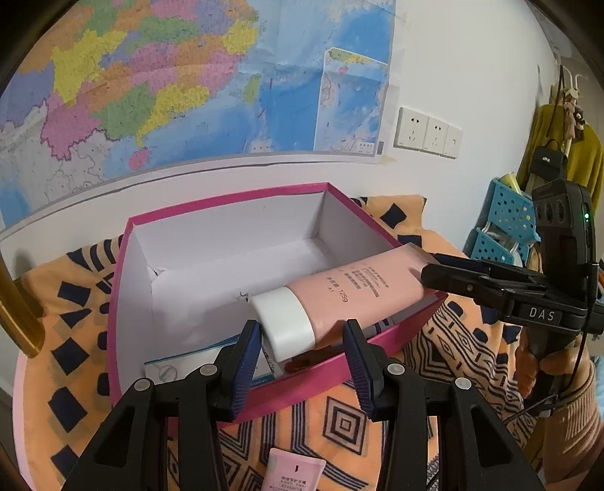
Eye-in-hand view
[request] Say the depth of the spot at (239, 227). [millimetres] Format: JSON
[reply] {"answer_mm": 320}
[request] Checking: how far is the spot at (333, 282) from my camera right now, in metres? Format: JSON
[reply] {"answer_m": 0.138}
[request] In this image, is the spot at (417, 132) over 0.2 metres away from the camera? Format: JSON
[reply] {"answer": true}
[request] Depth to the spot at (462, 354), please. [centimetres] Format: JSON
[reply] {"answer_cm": 25.0}
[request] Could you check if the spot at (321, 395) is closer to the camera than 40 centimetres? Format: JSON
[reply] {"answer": true}
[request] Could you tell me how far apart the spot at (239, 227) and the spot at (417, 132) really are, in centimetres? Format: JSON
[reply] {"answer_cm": 40.2}
